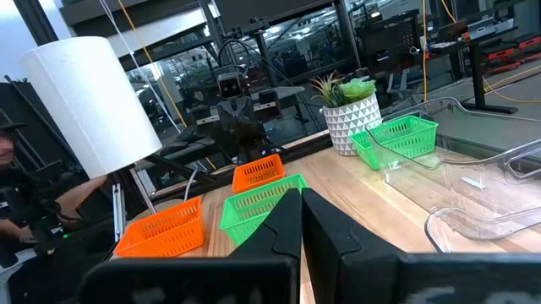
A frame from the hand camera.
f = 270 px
The distance from the camera to the surface at <313, 29> exceeds that to the surface at <453, 284> by 372 centimeters.
